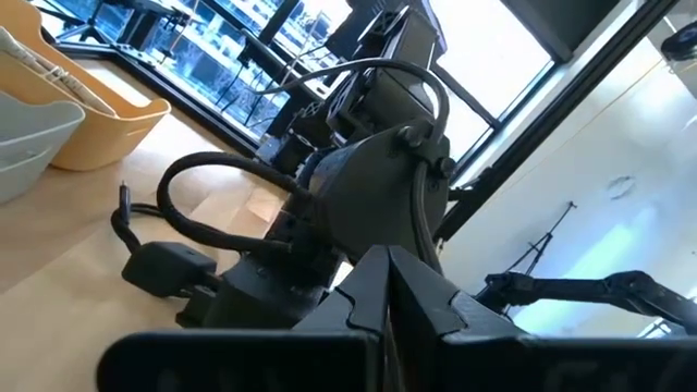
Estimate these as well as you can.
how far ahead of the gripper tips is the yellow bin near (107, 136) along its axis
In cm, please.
24.5 cm
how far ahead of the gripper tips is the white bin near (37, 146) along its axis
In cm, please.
15.1 cm
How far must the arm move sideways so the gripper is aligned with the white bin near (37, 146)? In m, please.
0.236 m left
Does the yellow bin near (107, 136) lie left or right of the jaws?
left
